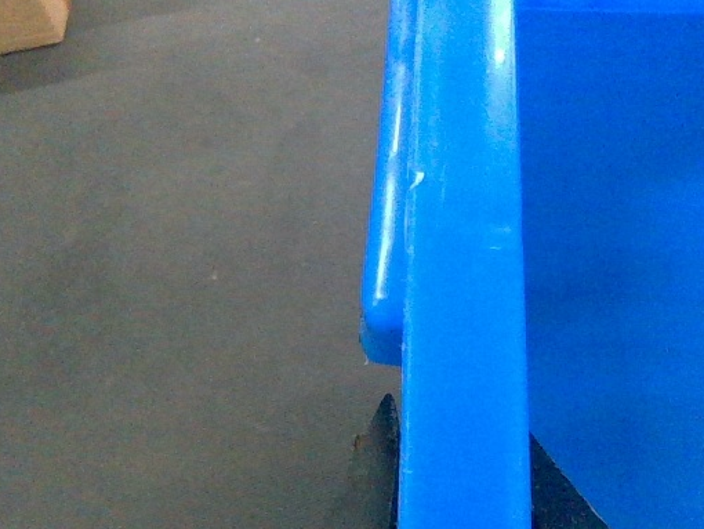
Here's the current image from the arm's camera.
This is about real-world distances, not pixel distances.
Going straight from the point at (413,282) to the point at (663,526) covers 0.190 metres.
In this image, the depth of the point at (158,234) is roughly 0.534 metres.
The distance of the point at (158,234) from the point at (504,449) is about 0.514 metres.
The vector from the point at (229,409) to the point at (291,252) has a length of 0.153 metres.
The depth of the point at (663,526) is 0.194 metres.
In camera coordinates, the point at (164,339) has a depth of 0.448 metres.
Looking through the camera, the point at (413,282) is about 0.069 metres away.
